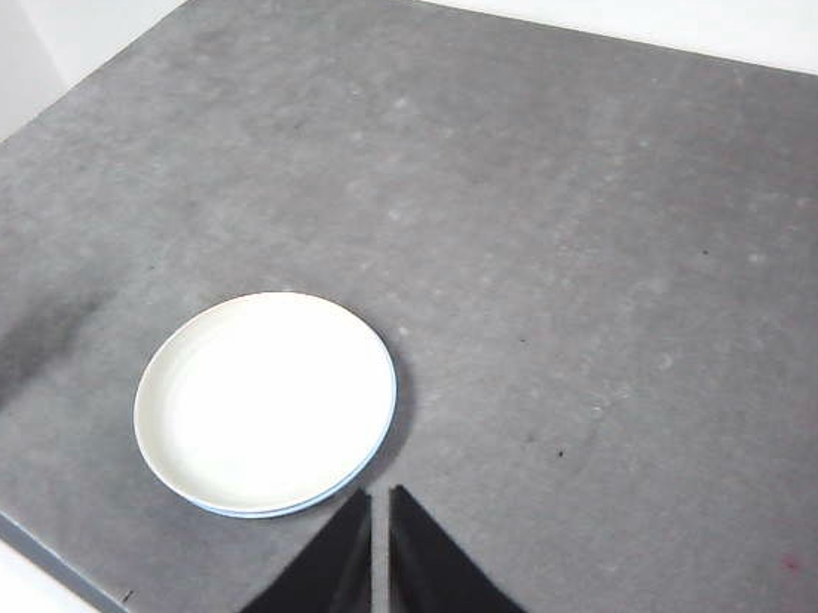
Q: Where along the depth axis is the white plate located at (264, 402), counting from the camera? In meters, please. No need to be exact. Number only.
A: 0.54
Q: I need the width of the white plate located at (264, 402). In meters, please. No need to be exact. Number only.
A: 0.20
